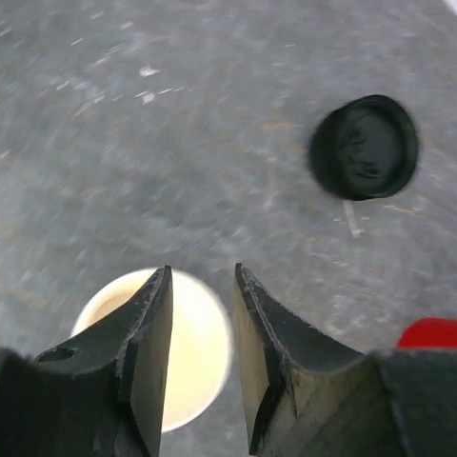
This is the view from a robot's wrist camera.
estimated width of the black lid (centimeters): 10
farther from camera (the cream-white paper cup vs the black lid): black lid
